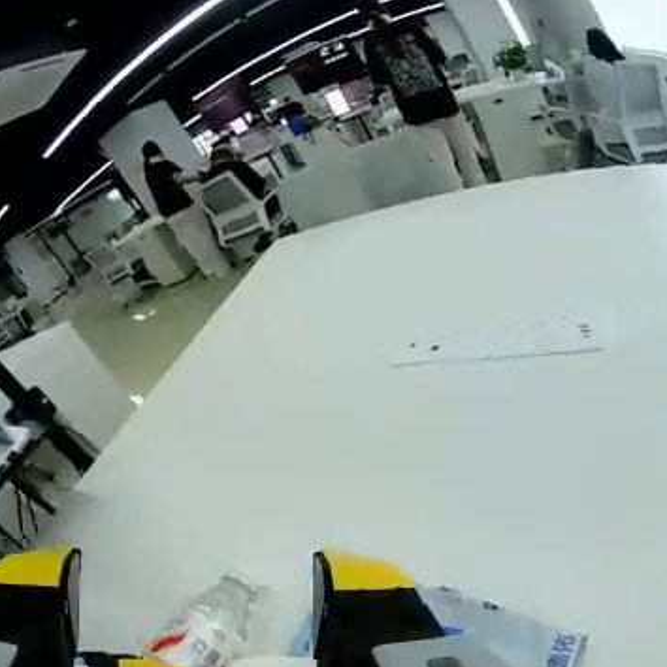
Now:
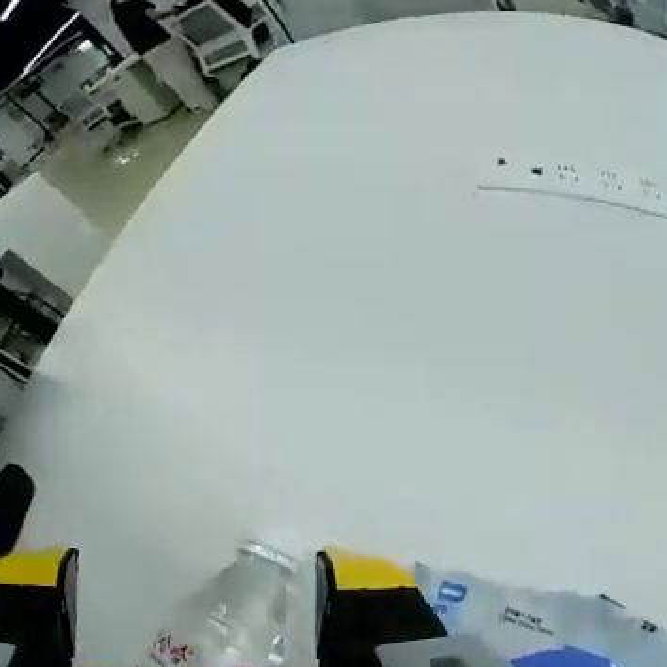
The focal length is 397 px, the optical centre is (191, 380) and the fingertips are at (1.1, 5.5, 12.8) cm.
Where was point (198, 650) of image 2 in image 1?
[191, 619]
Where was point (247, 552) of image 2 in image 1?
[229, 577]
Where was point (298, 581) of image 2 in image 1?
[258, 599]
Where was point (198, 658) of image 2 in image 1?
[191, 622]
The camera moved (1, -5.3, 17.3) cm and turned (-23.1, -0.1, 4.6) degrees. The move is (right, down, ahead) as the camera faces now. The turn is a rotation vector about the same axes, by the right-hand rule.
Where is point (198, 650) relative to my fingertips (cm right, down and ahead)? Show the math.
In image 1: (191, 619)
Lens distortion: significant, but it mostly cancels in the depth
Corrected for the turn = (191, 619) rotated by (23.1, 0.1, -4.6) degrees = (202, 435)
Shift in y = 435 - 650 = -215 px
Pixels from centre = 435 - 380 = 55 px
Depth = (focal length * move down - pixels from centre * move ahead) / shift = (397 * (-5.3) - 55 * 17.3) / (-215) = (-2104.1 - 951.5) / (-215) = -3055.6 / (-215) = 14.2 cm
Right of the camera: about 0.3 cm
Down from the camera: about 11.7 cm
From the fingertips = (right, down, depth) - fingertips = (0.3, 11.7, 14.2) - (1.1, 5.5, 12.8) = (-0.8, 6.2, 1.4) cm
Between the fingers? no
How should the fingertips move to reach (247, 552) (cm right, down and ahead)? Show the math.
In image 1: (229, 577)
Lens distortion: too large to triangulate
Estimated depth: about 20.4 cm
Right of the camera: about 3.1 cm
Down from the camera: about 9.5 cm
From the fingertips = (right, down, depth) - fingertips = (3.1, 9.5, 20.4) - (1.1, 5.5, 12.8) = (2.0, 4.0, 7.6) cm
Between the fingers? no
